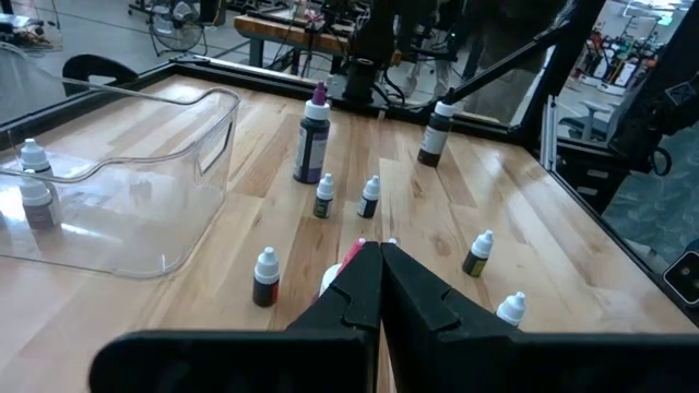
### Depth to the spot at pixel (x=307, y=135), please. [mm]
403 millimeters

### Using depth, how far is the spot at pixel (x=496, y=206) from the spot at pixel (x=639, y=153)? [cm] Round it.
44 centimeters

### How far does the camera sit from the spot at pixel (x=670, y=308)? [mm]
358 millimeters

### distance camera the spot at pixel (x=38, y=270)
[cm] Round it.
25 centimeters

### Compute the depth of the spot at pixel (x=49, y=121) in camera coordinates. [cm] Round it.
43 centimeters

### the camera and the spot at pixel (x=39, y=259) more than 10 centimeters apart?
yes

